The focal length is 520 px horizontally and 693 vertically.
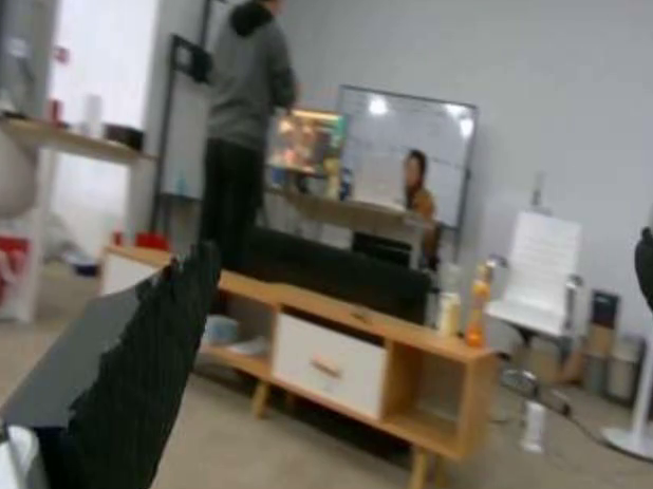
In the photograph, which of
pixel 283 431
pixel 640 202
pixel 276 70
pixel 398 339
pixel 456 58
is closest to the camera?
pixel 398 339

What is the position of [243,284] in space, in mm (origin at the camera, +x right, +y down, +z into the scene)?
(-314, 117, 2093)

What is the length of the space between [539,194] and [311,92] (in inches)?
100.72

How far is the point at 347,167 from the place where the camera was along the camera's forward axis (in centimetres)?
346.5

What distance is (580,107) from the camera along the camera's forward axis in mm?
4097

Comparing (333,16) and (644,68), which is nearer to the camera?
(644,68)

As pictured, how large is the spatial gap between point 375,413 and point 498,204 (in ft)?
10.40

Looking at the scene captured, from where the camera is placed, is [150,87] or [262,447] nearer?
[262,447]

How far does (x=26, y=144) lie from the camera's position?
9.317 feet

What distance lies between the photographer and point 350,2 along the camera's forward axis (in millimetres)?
5328

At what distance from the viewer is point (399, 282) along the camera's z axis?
195.8cm

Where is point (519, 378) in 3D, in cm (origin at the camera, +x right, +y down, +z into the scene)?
(127.3, 65.5, 321.5)

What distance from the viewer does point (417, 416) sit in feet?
5.79

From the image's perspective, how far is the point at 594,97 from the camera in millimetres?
4046

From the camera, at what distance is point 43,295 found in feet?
10.45

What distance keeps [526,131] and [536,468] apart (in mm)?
2859

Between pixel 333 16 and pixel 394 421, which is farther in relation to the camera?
pixel 333 16

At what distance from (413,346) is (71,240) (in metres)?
3.20

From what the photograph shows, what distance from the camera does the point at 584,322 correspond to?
3807 mm

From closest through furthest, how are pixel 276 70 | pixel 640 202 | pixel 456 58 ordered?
1. pixel 276 70
2. pixel 640 202
3. pixel 456 58

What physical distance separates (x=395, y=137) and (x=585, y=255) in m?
1.91

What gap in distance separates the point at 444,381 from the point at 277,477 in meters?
0.63

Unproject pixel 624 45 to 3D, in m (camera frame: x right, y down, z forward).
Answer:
(2.456, -1.231, 3.937)
